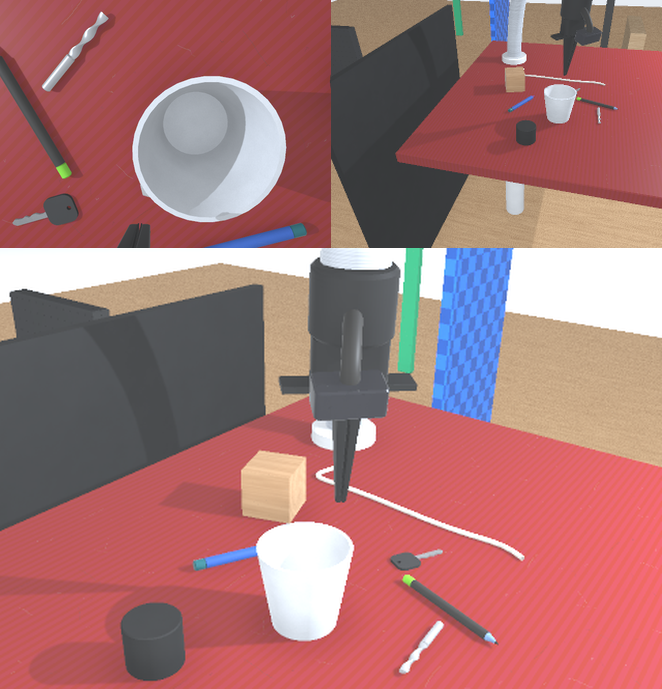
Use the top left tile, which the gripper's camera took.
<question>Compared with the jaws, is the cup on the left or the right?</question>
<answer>Right</answer>
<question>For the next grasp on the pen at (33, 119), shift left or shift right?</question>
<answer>Left</answer>
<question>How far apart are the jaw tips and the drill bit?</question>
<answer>14.0 centimetres</answer>
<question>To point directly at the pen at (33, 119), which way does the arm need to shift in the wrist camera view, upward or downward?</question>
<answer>Up</answer>
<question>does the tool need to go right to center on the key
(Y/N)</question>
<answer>N</answer>
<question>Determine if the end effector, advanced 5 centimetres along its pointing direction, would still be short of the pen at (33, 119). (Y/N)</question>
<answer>Y</answer>
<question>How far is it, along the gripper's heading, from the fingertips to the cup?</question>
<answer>9.9 centimetres</answer>
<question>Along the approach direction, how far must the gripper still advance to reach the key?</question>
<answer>10.4 centimetres</answer>
